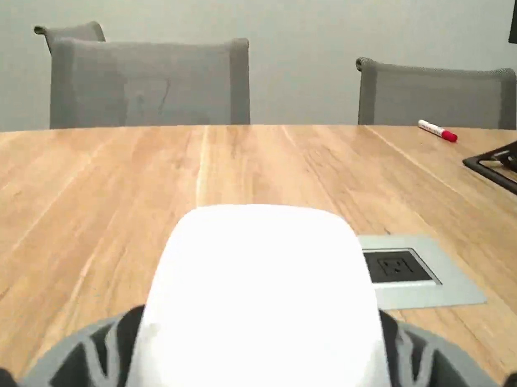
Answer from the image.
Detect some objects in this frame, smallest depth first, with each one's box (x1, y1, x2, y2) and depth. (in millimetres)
1. gray mesh chair: [50, 38, 250, 128]; 902 mm
2. gray mesh chair: [356, 57, 517, 129]; 967 mm
3. gray mesh chair: [34, 21, 105, 54]; 1739 mm

